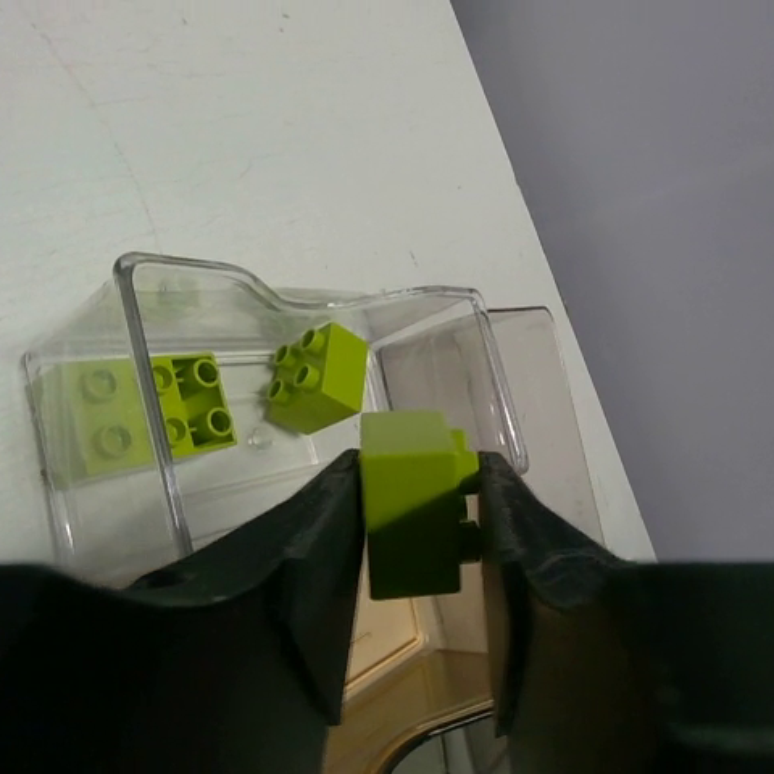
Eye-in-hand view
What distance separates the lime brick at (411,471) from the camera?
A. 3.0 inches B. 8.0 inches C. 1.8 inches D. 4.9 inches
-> D
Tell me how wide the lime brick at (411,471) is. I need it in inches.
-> 0.8 inches
